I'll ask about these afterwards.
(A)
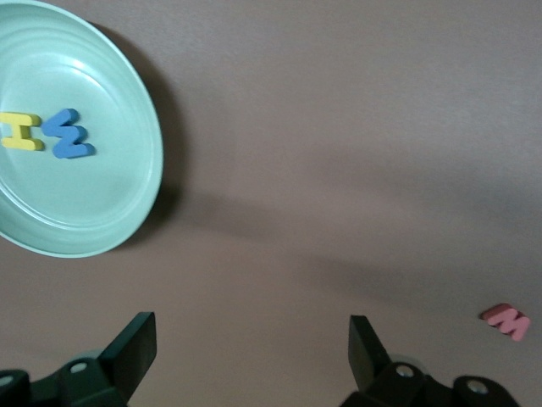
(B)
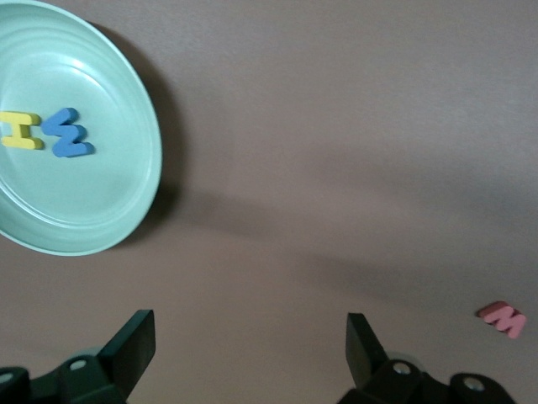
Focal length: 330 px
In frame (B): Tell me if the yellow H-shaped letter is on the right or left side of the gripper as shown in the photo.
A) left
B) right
A)
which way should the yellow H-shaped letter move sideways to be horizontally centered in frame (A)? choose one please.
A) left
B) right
B)
